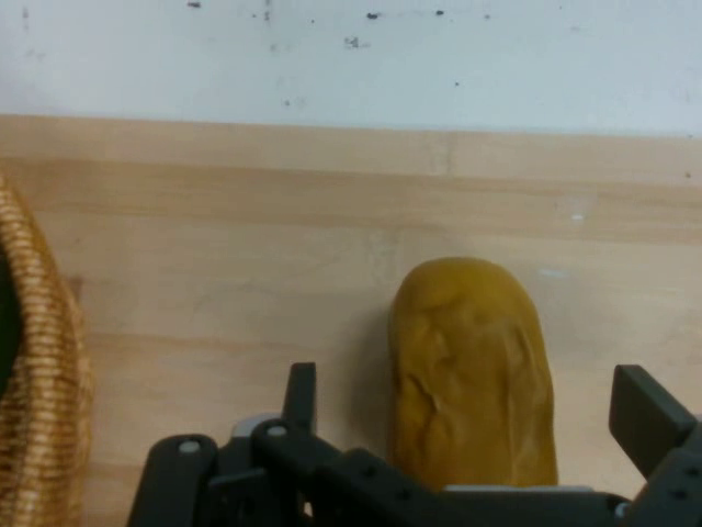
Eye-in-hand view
Input: Looking at this photo, what's the depth of the spot at (88, 486) in mm?
Output: 244
Input: Looking at this photo, what's the depth of the spot at (561, 136) in mm?
Output: 272
Input: Looking at this photo, what's the depth of the spot at (150, 93) in mm?
Output: 296
Input: Looking at this photo, what's the depth of the spot at (430, 342) in mm?
Output: 201
Input: Looking at this photo, what's the depth of the spot at (473, 238) in mm?
Output: 262
Input: Looking at this photo, what's the depth of the spot at (72, 464) in mm?
Output: 177
Input: What's the camera depth reading for the spot at (204, 389) in mm?
Output: 252
